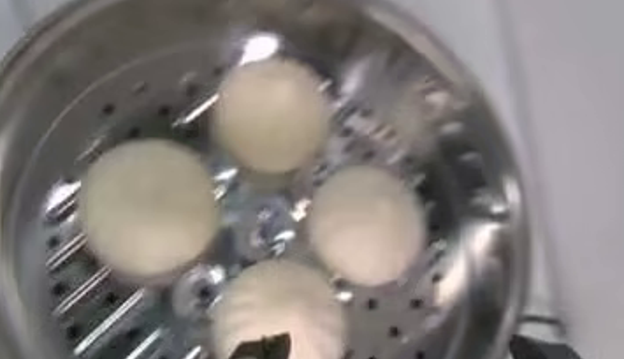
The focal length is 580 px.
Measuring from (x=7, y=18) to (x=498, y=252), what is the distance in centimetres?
49.2

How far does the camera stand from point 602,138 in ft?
1.710

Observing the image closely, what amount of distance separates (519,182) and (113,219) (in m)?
0.229

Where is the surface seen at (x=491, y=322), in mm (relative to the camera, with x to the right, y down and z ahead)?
(104, 83, 320)

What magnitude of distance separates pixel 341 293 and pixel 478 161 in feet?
0.396

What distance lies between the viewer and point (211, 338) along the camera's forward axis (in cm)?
33.5

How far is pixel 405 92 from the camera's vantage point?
0.400m

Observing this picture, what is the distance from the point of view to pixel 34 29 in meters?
0.307

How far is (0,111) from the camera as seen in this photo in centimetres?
29.7

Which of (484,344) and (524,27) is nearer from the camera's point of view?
(484,344)

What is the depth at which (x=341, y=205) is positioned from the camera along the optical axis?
35.3 cm

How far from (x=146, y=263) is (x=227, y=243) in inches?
2.26

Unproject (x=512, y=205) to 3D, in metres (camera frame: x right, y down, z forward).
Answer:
(0.118, 0.015, 0.328)

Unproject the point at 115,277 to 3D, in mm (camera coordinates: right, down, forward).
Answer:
(-111, 56, 340)

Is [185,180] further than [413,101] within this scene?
No

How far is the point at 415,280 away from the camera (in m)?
0.377

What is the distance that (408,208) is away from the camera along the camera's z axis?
0.356 meters

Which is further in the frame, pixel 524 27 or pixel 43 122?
pixel 524 27

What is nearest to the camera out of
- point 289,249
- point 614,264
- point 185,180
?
point 185,180

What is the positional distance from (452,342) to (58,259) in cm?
23.8

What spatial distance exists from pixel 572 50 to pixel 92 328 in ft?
1.670

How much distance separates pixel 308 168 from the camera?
0.395 metres

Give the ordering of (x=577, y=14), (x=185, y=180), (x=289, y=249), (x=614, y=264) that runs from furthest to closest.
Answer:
(x=577, y=14), (x=614, y=264), (x=289, y=249), (x=185, y=180)
